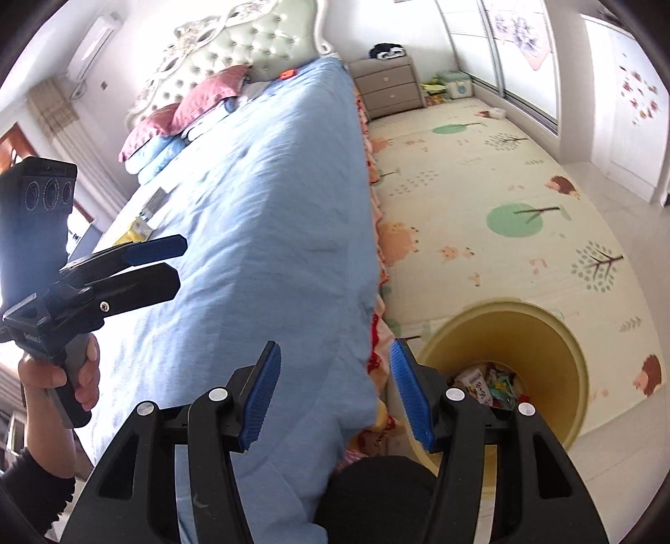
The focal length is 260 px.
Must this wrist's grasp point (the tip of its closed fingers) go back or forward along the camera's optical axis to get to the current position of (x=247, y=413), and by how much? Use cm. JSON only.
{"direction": "back", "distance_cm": 5.4}

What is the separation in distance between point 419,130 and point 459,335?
1.278 metres

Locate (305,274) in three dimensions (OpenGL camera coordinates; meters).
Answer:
(-0.030, 0.008, -0.281)

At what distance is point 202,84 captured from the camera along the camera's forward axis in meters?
1.183

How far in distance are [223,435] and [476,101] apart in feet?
6.592

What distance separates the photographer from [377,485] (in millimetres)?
188

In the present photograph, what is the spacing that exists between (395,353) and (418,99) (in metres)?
1.835

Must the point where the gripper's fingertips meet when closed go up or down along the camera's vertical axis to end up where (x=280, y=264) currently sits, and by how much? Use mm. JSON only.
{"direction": "up", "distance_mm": 54}

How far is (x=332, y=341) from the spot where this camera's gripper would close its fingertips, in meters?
0.163

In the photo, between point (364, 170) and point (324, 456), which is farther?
point (364, 170)

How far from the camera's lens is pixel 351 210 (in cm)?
48.3

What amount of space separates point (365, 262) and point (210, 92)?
159.1 centimetres

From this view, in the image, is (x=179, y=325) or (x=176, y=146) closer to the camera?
(x=179, y=325)

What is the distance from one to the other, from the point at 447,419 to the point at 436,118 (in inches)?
65.49

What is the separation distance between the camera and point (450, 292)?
0.658 meters

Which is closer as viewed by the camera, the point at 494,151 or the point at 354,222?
the point at 354,222

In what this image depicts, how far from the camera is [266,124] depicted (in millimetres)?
511

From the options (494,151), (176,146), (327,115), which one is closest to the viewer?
(327,115)

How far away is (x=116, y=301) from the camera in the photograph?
0.280ft

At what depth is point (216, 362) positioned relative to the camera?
0.541ft

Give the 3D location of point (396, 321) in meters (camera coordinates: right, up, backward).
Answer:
(0.172, -0.108, -0.678)

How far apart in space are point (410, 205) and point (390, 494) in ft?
2.960

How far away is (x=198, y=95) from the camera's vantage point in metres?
1.181

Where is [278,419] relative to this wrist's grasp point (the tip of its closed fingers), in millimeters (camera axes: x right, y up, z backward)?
(-46, -76, -56)

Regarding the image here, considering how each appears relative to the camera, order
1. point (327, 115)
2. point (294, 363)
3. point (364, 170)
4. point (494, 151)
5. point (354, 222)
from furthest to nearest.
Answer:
point (494, 151)
point (364, 170)
point (327, 115)
point (354, 222)
point (294, 363)

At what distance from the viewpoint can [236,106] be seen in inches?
50.16

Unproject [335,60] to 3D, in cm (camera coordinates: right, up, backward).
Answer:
(1.4, 138.2, -116.9)
